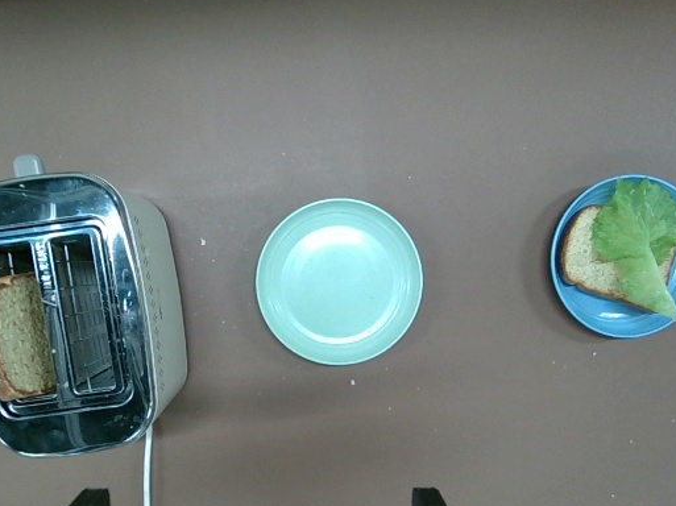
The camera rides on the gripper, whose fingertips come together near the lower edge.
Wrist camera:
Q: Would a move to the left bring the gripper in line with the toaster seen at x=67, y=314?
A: yes
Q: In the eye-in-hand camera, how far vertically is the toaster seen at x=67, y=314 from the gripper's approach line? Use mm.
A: up by 30 mm
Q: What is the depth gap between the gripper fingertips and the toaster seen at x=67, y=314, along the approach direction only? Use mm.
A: 286 mm
